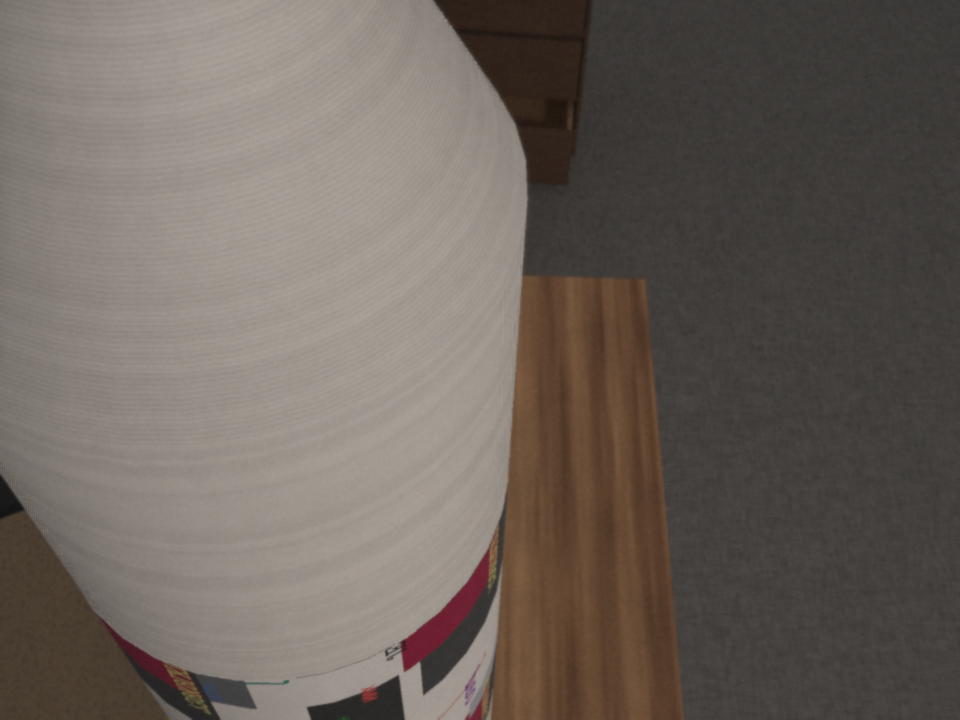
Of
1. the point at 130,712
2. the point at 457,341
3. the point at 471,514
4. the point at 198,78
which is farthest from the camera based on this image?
the point at 130,712

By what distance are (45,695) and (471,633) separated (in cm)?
18.2

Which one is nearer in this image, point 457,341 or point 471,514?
point 457,341

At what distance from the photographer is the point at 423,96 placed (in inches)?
4.92

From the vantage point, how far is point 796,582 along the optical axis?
1385mm

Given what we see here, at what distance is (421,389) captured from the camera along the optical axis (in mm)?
134

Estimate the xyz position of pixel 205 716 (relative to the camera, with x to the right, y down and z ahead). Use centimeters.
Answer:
(-5.4, 7.0, 20.9)

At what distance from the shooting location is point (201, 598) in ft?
0.516

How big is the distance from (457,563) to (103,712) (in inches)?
7.81

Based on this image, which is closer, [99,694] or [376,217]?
[376,217]

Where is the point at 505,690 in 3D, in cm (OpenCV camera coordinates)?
(0.8, 10.6, 34.1)

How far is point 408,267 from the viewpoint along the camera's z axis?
0.126m

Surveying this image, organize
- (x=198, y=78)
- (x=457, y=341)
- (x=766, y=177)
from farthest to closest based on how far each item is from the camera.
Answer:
1. (x=766, y=177)
2. (x=457, y=341)
3. (x=198, y=78)

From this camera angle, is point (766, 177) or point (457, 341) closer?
point (457, 341)

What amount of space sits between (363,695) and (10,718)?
0.605 ft

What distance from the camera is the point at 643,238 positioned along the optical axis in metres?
1.739

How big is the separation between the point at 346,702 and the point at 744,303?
153.2cm

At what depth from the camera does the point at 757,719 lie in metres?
1.280

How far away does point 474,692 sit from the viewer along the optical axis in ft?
0.837

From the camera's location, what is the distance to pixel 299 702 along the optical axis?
19.5cm

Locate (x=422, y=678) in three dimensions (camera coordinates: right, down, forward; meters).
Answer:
(-0.011, 0.063, 0.212)

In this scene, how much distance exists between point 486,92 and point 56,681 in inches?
10.70

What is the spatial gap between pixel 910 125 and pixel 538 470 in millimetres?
1757
